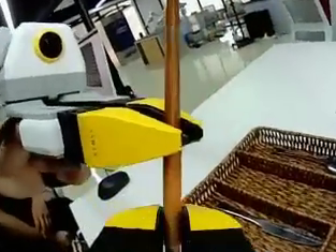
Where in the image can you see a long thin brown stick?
(170,47)

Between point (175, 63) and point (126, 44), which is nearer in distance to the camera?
point (175, 63)

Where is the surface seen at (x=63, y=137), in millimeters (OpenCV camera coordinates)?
(-55, 7, 110)

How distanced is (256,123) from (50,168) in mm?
536

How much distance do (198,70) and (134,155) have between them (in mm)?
3969

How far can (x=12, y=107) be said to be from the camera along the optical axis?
5.18 inches

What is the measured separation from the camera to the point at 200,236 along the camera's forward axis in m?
0.082

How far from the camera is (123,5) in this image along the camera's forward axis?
5982mm

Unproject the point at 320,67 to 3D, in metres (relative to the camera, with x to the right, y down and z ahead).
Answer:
(0.556, -0.202, 0.668)

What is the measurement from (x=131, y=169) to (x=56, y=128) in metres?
0.548

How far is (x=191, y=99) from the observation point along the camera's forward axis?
2972 mm

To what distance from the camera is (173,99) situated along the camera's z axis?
0.325 feet

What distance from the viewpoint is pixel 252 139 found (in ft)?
1.604

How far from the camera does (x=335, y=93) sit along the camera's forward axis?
51.2cm

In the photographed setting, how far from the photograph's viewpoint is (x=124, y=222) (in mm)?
93

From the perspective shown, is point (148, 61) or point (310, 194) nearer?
point (310, 194)

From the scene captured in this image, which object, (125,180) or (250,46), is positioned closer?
(125,180)

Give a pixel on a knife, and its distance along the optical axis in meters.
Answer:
[275, 231], 0.303 meters

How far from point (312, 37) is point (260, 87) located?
64.00 inches

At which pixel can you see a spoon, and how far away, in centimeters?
(334, 167), 33.3 centimeters
